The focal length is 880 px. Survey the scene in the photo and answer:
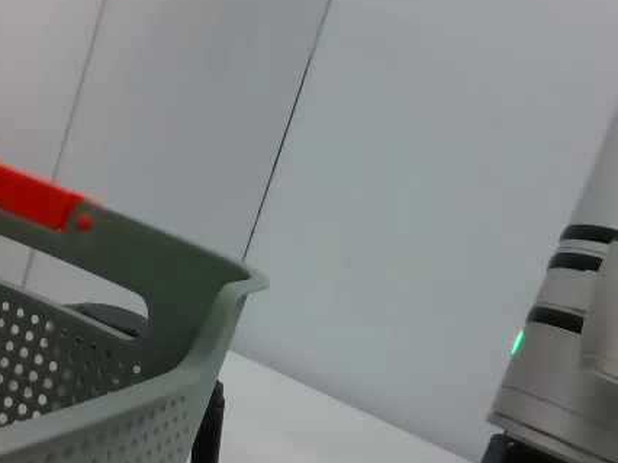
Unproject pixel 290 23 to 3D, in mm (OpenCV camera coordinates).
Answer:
(-20, -226, 975)

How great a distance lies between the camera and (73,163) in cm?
69.6

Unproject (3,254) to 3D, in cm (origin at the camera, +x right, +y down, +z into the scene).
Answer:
(-23.1, 1.8, 66.0)

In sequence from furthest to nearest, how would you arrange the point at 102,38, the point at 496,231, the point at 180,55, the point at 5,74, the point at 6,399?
the point at 496,231 → the point at 180,55 → the point at 102,38 → the point at 5,74 → the point at 6,399

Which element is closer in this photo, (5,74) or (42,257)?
(5,74)

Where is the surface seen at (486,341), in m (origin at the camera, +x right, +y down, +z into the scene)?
(0.185, 0.115, 0.932)

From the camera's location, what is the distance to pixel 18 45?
0.594 meters

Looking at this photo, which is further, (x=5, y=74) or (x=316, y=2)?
(x=316, y=2)

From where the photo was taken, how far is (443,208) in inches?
37.31

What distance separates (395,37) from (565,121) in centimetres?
19.8

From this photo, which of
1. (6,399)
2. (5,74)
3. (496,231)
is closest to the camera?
(6,399)

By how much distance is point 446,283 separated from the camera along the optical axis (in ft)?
3.103

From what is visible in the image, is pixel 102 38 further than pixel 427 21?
No

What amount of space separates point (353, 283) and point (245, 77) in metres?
0.252

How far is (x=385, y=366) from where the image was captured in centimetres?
96.6

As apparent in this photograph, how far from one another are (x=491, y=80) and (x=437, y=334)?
270mm

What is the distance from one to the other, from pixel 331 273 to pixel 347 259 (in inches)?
0.97

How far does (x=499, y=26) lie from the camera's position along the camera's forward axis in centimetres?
93.0

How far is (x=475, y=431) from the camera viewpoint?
935 mm

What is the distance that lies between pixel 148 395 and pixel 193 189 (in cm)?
59.7

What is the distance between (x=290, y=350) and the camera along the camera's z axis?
3.282 feet

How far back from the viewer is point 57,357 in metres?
0.478

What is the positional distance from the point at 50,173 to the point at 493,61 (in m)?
0.484
